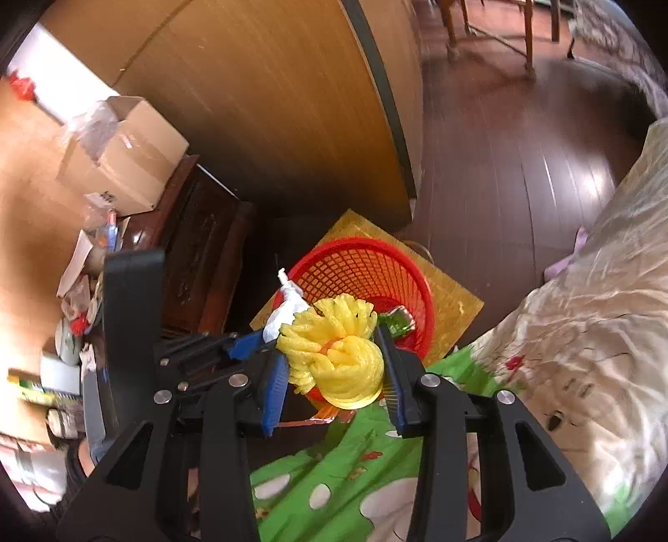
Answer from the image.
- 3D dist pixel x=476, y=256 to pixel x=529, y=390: 20 inches
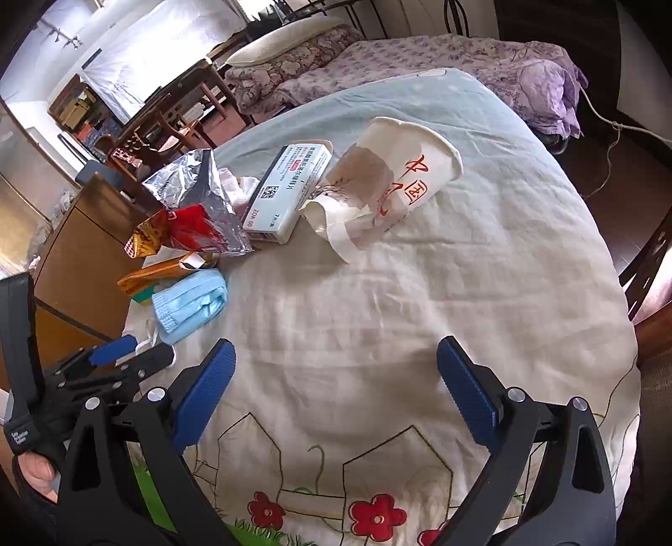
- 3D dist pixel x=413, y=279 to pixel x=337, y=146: 6 inches
